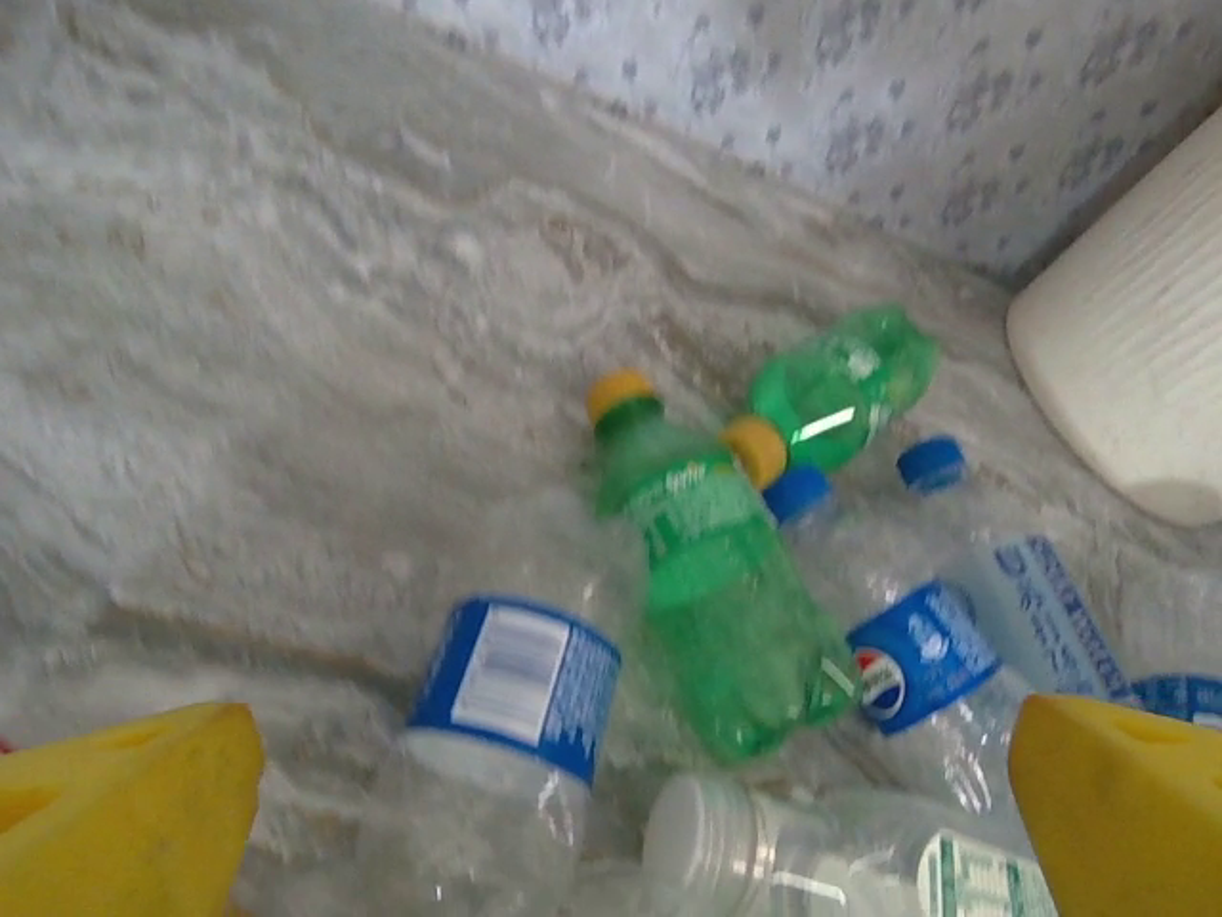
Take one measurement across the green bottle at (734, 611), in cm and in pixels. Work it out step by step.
True size ~ 12.3 cm
Edges: (672, 424), (779, 743)
Size in the image = sqrt((779 - 672)**2 + (743 - 424)**2) = 336 px
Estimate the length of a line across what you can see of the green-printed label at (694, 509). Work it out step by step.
True size ~ 2.8 cm
Edges: (675, 466), (707, 535)
Size in the image = sqrt((707 - 675)**2 + (535 - 466)**2) = 76 px
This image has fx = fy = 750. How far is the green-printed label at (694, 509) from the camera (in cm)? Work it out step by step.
Distance from the camera = focal length * true size / size in the image = 750 * 2.8 / 76 = 27.6 cm
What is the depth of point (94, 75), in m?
0.32
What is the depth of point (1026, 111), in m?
0.53
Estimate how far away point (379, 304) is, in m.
0.32
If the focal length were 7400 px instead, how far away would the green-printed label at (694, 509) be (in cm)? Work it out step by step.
Distance from the camera = focal length * true size / size in the image = 7400 * 2.8 / 76 = 272.6 cm
